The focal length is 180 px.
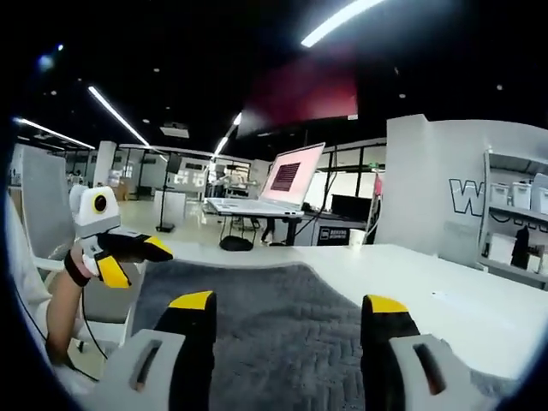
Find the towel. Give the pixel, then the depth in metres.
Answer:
(282, 342), 0.173 metres

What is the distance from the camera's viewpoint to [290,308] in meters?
0.251

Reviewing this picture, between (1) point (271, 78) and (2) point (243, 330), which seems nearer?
(2) point (243, 330)

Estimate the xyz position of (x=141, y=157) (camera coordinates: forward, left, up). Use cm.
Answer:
(501.8, 546.8, 215.2)

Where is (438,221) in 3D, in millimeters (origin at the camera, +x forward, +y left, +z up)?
(1811, -2097, -95)

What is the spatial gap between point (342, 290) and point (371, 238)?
2659 millimetres

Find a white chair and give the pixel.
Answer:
(44, 214)

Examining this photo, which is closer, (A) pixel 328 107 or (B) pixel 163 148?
(A) pixel 328 107

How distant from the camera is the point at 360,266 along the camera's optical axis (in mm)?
510

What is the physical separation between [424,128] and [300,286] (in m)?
2.914

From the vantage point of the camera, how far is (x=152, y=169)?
5.342 meters

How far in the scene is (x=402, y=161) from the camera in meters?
2.244

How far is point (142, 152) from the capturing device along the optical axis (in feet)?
16.381

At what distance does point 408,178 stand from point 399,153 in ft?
1.418

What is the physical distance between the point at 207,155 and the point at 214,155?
0.294 m

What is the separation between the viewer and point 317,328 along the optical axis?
0.680 feet

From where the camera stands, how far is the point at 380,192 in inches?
96.52

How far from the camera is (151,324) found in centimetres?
13.7

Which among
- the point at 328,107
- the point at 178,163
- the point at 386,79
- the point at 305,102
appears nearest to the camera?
the point at 328,107
